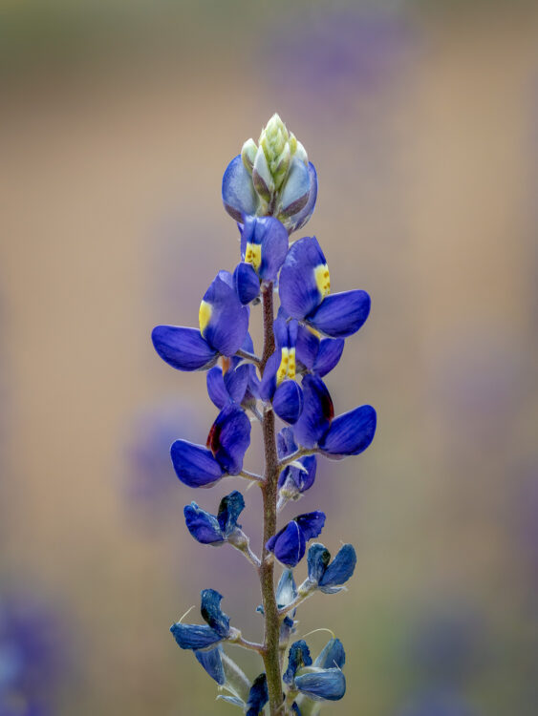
The blue petal seen at (225, 318) appears at a camera distance of 128 mm.
A string stretched from the blue lupine flower seen at (283, 373) to the blue petal seen at (225, 318) would measure 10 mm.
From the viewpoint of this photo, the blue lupine flower seen at (283, 373) is 125 mm away.
Seen from the camera, the spot at (278, 256) lies at a depth of 128 mm.
The camera depth at the spot at (302, 369) is 132 mm.
